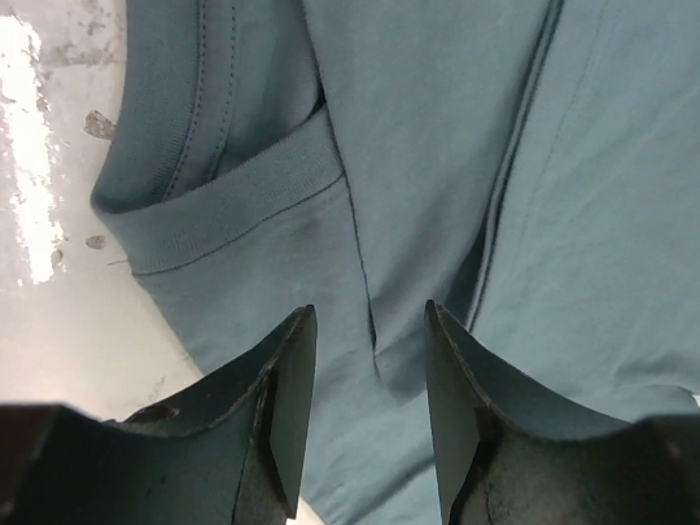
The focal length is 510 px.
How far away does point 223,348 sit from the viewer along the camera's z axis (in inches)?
7.05

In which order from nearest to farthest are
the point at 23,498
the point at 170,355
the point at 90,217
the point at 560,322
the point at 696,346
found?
the point at 23,498, the point at 90,217, the point at 170,355, the point at 560,322, the point at 696,346

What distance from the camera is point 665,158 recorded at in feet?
0.72

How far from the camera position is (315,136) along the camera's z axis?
156 mm

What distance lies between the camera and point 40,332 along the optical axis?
0.16 m

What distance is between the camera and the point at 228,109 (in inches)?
5.80

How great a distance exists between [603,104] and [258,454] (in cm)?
18.5

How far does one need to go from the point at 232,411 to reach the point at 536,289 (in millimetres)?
178

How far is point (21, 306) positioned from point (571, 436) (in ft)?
0.50

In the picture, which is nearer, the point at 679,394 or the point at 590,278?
the point at 590,278

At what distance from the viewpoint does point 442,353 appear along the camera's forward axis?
11.2 cm

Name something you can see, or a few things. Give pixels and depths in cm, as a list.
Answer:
- ribbed collar (165, 71): 13.9 cm

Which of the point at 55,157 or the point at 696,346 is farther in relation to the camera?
the point at 696,346

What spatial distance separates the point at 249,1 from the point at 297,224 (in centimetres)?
6.7

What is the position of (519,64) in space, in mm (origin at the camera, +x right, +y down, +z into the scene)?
(60, -70, 175)

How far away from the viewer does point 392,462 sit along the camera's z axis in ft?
0.76

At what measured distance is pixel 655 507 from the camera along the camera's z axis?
0.03m

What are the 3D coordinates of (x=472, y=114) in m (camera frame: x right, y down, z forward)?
(0.043, -0.052, 0.177)
